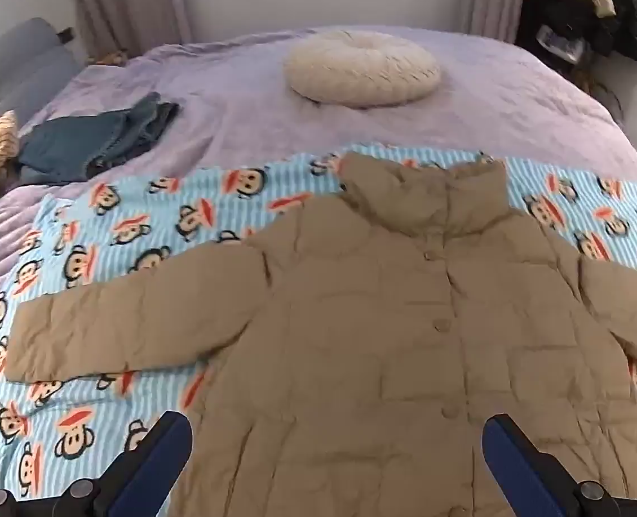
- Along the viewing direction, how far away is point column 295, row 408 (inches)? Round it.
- around 13 inches
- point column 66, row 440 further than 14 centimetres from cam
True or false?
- true
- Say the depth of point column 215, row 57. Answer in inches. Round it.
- around 44 inches
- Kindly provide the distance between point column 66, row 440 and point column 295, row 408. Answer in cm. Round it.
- around 32 centimetres
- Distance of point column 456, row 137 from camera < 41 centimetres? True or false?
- false
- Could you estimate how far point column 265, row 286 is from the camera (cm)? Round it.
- around 42 centimetres
